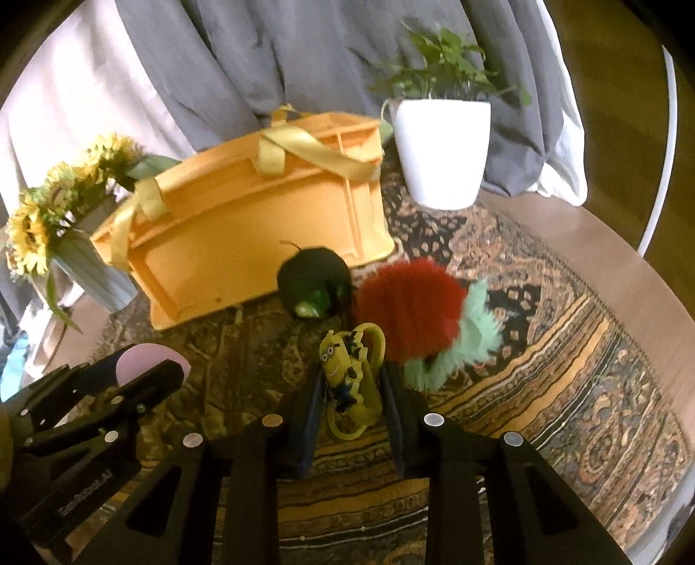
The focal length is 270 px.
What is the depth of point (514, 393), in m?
0.16
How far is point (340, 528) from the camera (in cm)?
11.6
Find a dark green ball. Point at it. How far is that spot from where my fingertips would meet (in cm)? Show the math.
Where the fingertips would meet: pixel (353, 372), depth: about 12.9 cm
Dark green ball: pixel (315, 280), depth: about 20.3 cm
Forward = object depth - fingertip depth = 20.3 - 12.9 = 7.4 cm
Right of the fingertips: about -2.8 cm
Down from the fingertips: about -5.0 cm
Distance = sqrt(forward^2 + right^2 + down^2) = sqrt(7.4^2 + (-2.8)^2 + (-5.0)^2) = 9.4 cm
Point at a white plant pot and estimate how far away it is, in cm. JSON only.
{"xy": [443, 152], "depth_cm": 28.1}
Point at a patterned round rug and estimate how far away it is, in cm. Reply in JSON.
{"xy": [543, 348], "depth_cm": 17.5}
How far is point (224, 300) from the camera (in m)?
0.26
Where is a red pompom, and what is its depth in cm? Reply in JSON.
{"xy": [413, 304], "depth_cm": 15.9}
